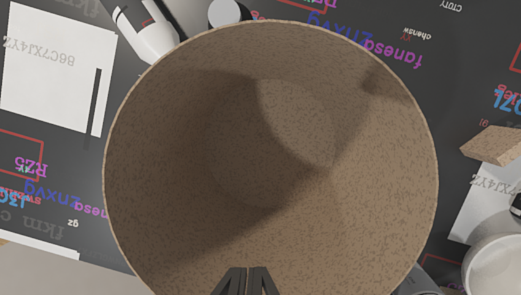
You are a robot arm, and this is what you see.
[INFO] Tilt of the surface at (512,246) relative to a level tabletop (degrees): 36 deg
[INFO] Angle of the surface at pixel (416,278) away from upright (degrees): 0 deg
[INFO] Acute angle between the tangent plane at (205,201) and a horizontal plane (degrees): 79 deg
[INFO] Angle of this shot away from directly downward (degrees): 11 deg
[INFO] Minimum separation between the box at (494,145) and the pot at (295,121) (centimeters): 16.4 centimeters
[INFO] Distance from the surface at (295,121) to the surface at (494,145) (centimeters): 26.1 centimeters
